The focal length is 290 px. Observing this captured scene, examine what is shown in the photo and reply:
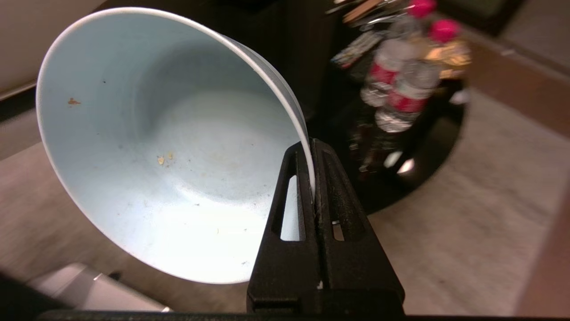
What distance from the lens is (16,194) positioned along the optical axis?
0.887 m

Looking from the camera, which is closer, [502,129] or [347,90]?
[347,90]

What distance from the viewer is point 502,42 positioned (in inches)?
63.08

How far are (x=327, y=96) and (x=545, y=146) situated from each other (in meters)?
1.138

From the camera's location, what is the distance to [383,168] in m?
0.530

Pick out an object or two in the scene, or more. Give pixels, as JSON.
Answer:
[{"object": "dish", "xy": [169, 147]}]

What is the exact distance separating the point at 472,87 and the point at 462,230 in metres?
0.781

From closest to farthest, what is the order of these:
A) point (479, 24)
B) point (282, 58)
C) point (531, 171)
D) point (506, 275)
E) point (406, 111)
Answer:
point (406, 111) < point (282, 58) < point (506, 275) < point (531, 171) < point (479, 24)

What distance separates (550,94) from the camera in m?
1.373

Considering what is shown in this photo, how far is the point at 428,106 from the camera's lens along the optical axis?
2.088ft

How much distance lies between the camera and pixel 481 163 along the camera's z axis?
111.4 centimetres

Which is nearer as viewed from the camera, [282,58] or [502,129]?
[282,58]

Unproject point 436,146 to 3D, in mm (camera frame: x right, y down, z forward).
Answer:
(300, -32, 571)

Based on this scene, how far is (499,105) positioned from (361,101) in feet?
3.524

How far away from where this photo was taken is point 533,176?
109.4 cm

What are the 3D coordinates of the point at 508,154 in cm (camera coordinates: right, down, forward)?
(89.5, -3.2, 114.8)

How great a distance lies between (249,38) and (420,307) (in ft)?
2.850

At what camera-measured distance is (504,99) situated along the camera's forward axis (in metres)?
1.336
